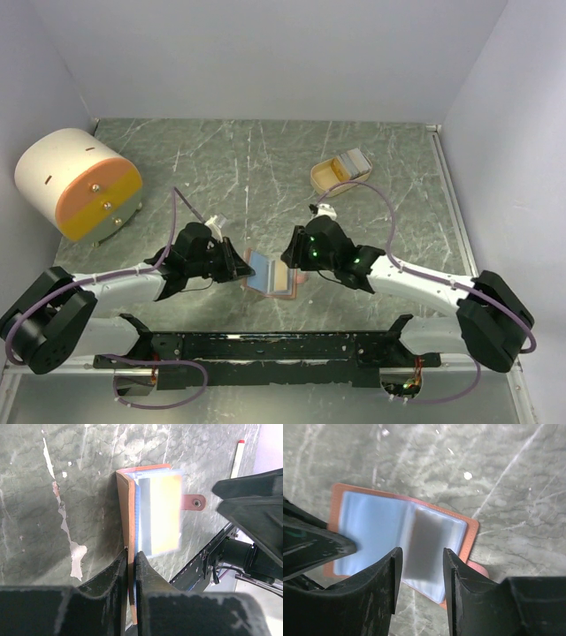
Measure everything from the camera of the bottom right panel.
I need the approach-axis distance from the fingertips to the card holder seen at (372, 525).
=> 5.0 cm
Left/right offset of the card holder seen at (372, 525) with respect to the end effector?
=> Left 5.5 cm
